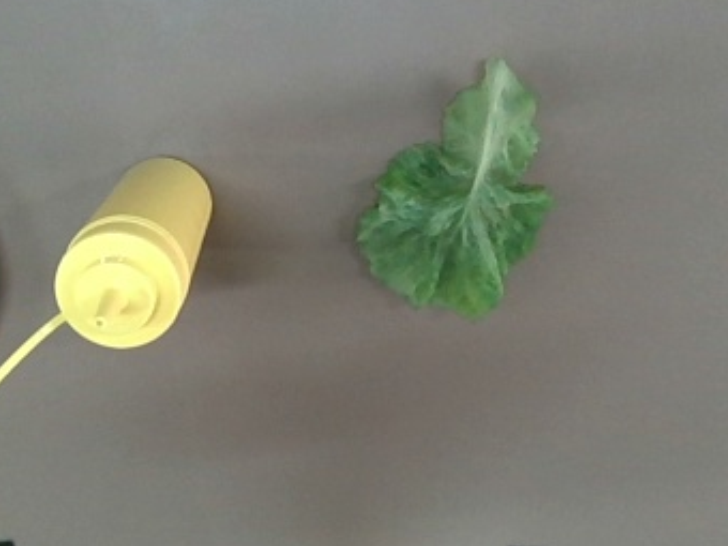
yellow squeeze bottle visible:
Yes.
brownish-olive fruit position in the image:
Brownish-olive fruit not visible.
range to the point at 249,532:
25.4 in.
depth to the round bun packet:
Round bun packet not found.
